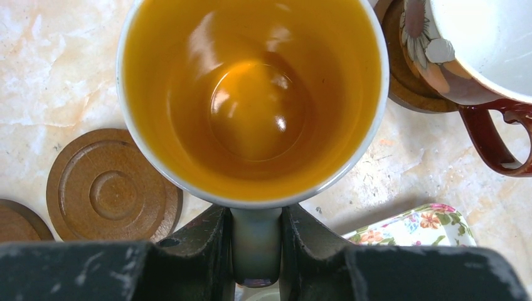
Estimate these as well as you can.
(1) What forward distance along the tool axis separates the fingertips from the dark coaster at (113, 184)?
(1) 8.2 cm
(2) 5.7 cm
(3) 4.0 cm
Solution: 3
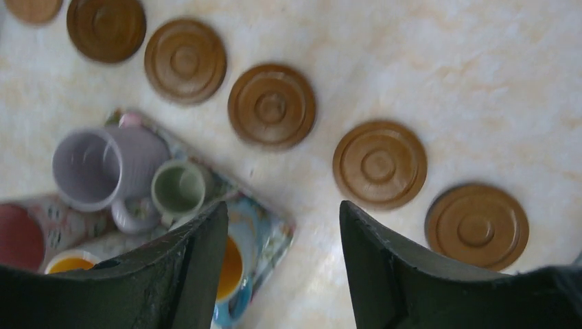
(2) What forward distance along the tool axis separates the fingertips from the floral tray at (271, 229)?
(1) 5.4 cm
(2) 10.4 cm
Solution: 2
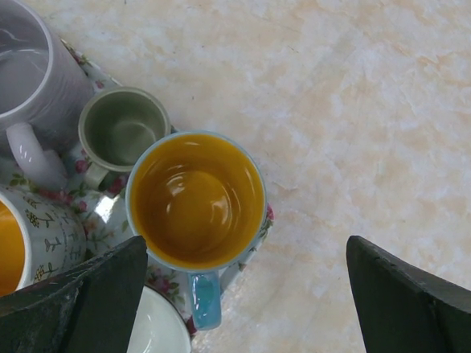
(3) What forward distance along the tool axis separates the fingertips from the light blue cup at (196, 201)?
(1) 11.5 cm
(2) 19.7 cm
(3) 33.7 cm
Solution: 1
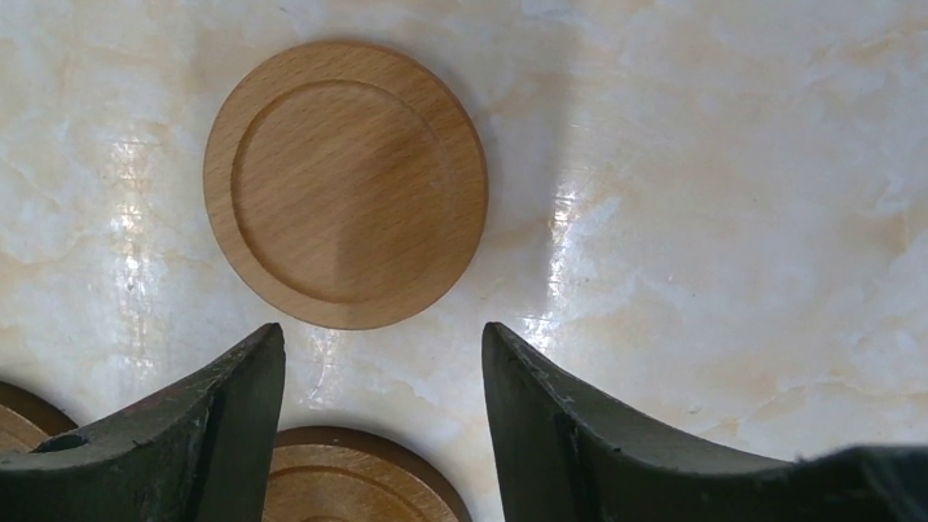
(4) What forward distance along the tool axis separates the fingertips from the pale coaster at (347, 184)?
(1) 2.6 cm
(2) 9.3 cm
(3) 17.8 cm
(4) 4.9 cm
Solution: 4
